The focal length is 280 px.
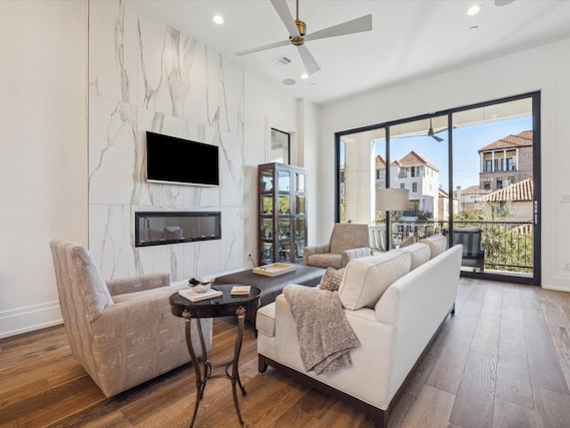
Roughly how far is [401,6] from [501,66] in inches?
89.6

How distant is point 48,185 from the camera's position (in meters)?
2.95

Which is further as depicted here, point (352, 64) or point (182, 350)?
point (352, 64)

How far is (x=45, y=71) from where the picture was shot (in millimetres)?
2929

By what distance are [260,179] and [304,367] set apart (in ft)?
12.3

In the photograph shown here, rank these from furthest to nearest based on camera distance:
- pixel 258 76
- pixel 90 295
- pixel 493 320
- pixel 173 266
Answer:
1. pixel 258 76
2. pixel 173 266
3. pixel 493 320
4. pixel 90 295

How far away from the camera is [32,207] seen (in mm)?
2855

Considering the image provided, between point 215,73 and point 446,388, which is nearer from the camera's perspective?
point 446,388

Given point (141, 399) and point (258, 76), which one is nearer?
point (141, 399)

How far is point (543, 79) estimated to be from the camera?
393 cm

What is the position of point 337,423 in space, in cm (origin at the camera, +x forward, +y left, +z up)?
(153, -29, -115)

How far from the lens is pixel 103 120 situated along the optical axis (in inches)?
127

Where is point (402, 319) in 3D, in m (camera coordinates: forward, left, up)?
(1.47, -0.63, -0.56)

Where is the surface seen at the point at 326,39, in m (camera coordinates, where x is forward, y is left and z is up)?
(3.88, -0.58, 2.43)

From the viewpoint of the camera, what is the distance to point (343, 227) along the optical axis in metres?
4.68

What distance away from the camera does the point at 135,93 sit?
11.5 ft

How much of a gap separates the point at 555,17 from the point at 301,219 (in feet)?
14.7

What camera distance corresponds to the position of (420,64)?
4.48m

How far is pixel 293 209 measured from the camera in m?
5.20

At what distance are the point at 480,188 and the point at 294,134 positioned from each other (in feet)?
11.9

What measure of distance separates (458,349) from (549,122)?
12.3 ft

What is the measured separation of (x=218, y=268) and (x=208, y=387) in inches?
103

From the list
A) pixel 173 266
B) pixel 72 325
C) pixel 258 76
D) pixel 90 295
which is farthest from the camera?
pixel 258 76
